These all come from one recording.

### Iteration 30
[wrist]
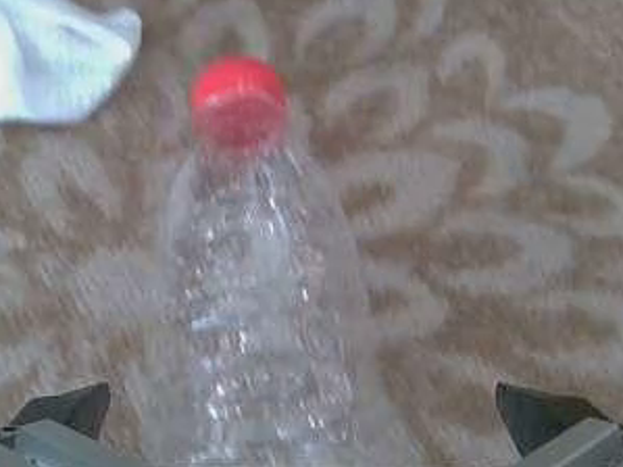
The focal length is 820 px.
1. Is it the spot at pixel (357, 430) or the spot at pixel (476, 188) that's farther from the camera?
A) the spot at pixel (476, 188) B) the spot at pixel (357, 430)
A
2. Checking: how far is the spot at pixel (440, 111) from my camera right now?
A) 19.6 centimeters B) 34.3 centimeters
B
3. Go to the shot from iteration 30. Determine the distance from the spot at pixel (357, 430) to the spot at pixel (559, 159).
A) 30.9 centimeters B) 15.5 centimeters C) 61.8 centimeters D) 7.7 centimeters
B

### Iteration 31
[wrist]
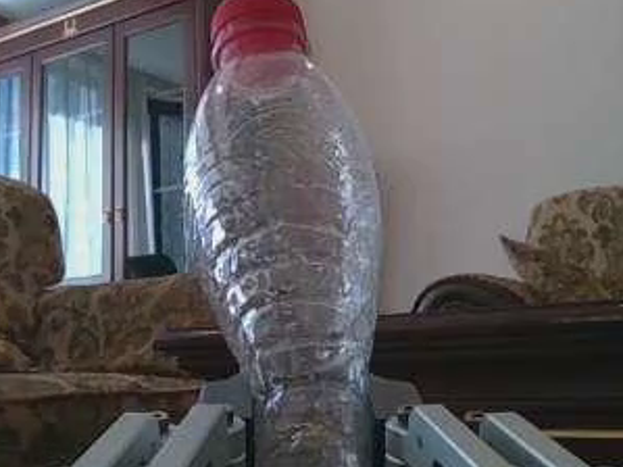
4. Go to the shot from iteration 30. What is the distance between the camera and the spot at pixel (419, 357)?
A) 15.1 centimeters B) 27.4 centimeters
B
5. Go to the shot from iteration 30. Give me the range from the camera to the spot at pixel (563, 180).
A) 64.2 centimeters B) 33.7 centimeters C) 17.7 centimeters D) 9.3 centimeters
B

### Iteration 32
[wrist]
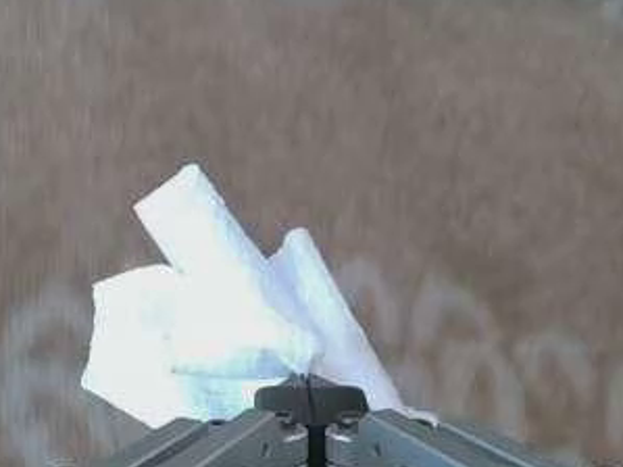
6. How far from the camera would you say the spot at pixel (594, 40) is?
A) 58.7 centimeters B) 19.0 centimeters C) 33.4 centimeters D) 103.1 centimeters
A
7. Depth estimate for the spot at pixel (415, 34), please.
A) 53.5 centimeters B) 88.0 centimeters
A
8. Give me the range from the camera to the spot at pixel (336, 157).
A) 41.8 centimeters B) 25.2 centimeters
A
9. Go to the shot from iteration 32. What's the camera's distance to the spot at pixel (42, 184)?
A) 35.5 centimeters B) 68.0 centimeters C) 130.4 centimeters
A

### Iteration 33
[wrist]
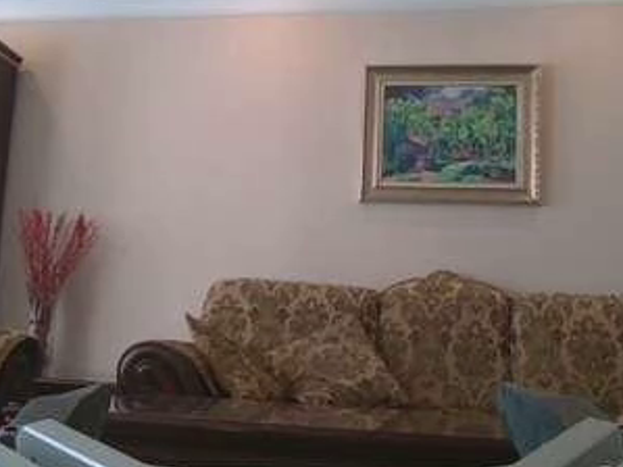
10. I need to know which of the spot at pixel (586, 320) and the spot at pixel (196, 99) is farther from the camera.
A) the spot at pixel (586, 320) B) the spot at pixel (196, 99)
B
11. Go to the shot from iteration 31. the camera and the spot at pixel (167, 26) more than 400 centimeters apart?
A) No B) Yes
A
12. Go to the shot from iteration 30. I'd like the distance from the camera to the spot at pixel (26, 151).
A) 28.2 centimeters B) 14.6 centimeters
A
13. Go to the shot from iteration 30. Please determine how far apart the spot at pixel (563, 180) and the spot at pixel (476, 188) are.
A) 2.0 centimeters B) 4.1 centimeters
B
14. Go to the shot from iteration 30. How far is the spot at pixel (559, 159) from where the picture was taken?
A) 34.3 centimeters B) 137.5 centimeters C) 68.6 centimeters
A
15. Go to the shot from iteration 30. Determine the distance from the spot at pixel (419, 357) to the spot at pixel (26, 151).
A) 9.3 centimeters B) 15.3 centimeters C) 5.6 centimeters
B
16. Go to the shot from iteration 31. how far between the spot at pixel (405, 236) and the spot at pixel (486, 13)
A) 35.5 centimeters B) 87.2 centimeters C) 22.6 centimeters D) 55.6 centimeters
B
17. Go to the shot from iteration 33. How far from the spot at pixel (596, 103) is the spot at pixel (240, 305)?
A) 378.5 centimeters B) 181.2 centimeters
B
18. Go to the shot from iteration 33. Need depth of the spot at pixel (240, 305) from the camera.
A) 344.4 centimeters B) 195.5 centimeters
A
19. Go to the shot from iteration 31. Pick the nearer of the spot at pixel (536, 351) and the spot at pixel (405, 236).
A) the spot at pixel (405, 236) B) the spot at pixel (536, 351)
B
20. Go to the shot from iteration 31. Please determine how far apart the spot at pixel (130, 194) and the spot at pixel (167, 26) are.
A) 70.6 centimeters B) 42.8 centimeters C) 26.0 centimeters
A
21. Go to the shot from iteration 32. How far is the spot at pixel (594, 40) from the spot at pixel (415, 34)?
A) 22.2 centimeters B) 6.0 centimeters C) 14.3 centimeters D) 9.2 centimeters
C
